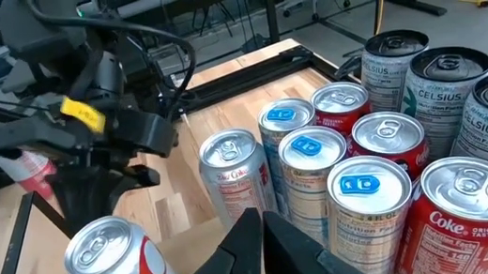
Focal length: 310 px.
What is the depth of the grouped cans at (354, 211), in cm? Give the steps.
Actual size ≈ 5.0 cm
Edge pixels: (328, 204), (403, 225)
Size in the image = √((403 − 328)² + (225 − 204)²) = 78 px
Depth = focal length × actual size / size in the image = 310 × 5.0 / 78 = 19.9 cm
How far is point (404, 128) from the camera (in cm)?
24.7
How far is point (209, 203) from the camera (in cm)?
46.5
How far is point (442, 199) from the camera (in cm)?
19.3
